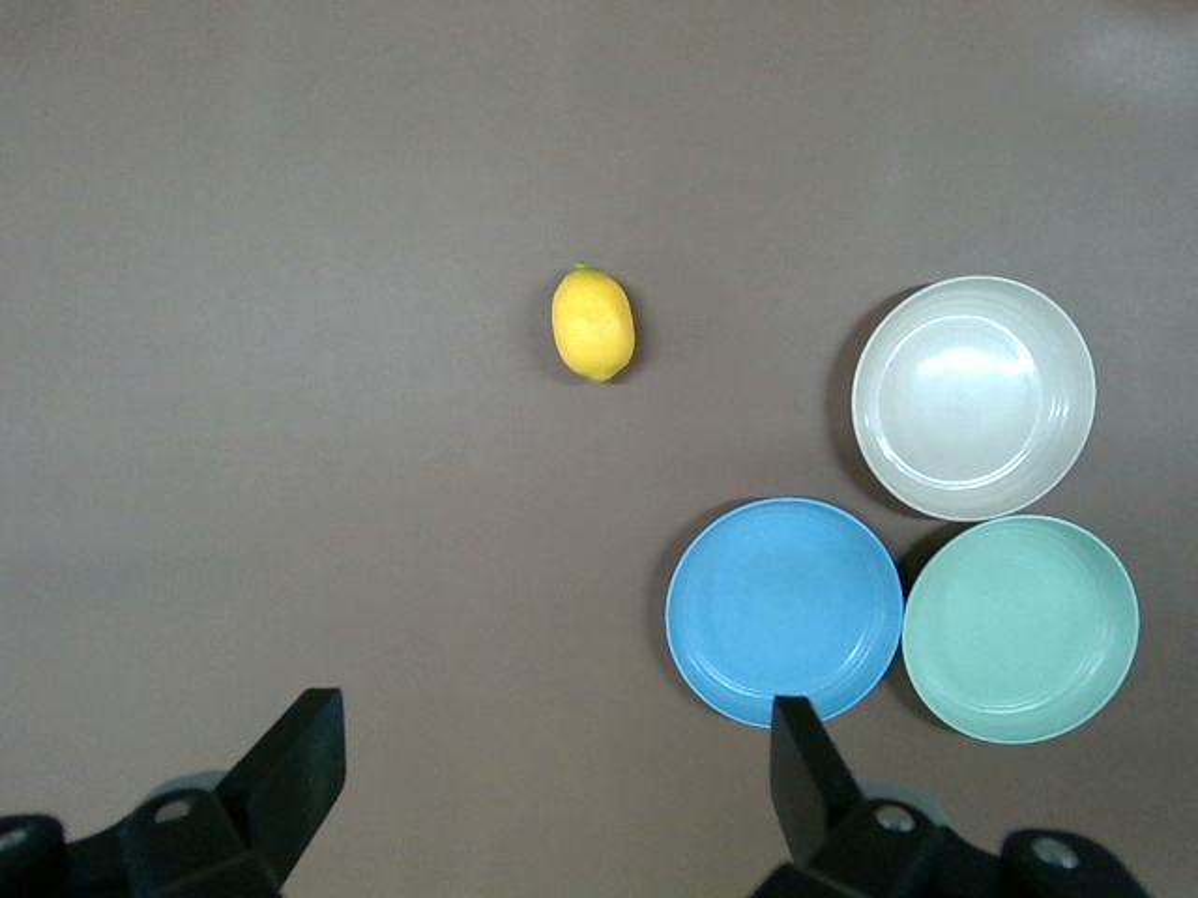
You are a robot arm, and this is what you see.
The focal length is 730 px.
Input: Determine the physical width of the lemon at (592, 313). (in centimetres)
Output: I'd say 5.9 centimetres.
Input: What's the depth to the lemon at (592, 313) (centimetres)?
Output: 53.9 centimetres, roughly.
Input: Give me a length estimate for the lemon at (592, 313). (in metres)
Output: It's about 0.084 metres long.
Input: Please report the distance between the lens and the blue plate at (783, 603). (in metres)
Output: 0.614 metres from the camera.
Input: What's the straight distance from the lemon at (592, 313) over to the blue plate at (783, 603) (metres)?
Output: Around 0.291 metres, point to point.
